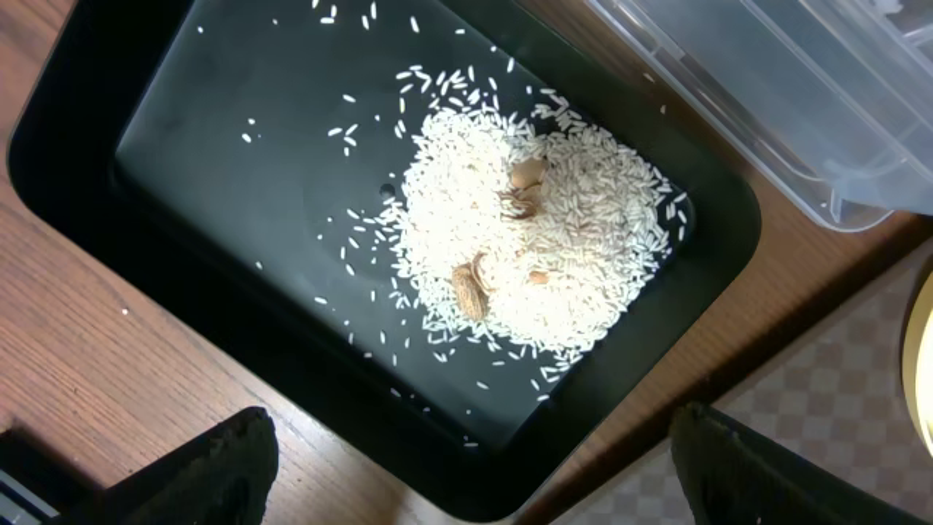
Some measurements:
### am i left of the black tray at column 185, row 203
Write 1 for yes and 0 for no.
0

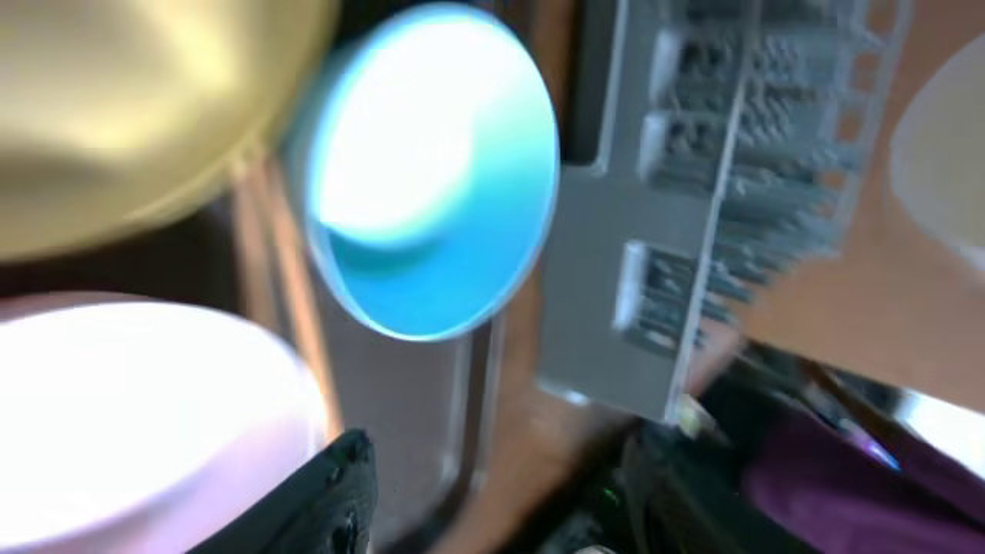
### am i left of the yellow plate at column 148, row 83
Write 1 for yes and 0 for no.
0

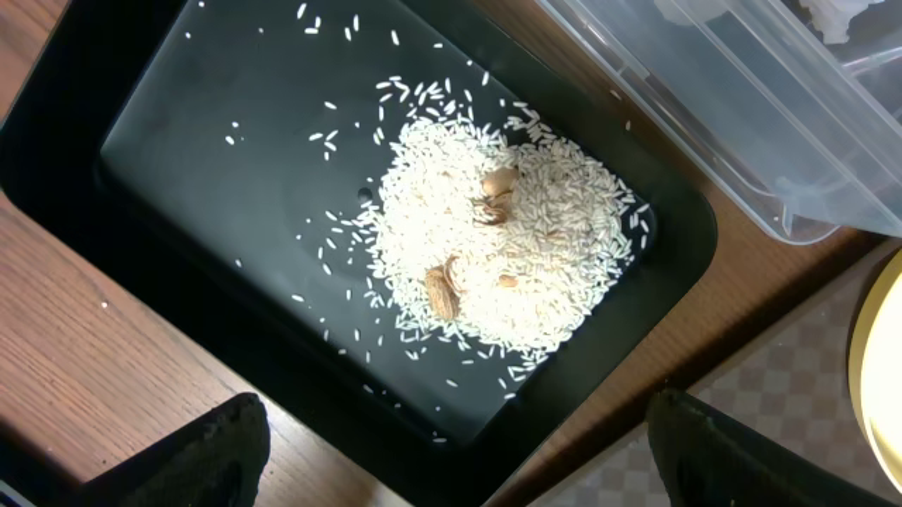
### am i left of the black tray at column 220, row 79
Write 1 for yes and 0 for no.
0

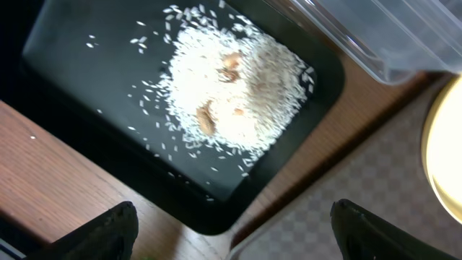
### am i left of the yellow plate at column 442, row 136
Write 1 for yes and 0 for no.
1

